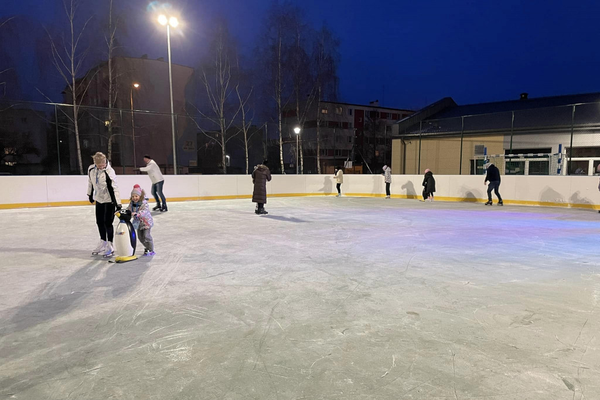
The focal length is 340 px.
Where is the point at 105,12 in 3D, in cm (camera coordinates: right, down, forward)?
(-983, -947, 1720)

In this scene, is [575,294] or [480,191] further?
[480,191]

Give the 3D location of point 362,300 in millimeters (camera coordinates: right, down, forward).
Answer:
(624, 1006, 3412)

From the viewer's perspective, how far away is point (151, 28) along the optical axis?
62.7 ft

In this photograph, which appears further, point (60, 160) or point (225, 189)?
point (225, 189)

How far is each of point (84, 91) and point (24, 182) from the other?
6.09m

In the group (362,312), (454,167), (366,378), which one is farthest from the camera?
(454,167)

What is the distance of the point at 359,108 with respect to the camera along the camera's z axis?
4938cm

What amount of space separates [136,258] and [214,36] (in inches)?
773

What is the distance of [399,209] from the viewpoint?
464 inches

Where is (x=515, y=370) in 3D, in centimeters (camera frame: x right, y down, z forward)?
(139, 110, 219)

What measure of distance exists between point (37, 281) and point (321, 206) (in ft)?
32.2

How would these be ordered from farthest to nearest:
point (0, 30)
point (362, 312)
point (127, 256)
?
point (0, 30) → point (127, 256) → point (362, 312)

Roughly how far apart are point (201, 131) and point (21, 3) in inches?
362

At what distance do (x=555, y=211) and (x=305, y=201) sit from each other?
8998 mm

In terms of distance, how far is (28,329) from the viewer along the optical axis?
2781 millimetres

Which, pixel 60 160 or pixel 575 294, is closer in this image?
pixel 575 294

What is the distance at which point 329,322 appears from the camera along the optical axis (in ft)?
9.59

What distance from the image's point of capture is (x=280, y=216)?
10.0m

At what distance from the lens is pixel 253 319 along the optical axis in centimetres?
295

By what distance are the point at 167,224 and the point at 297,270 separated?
497cm

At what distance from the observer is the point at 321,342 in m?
2.56

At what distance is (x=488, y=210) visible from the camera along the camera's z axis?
11.5m
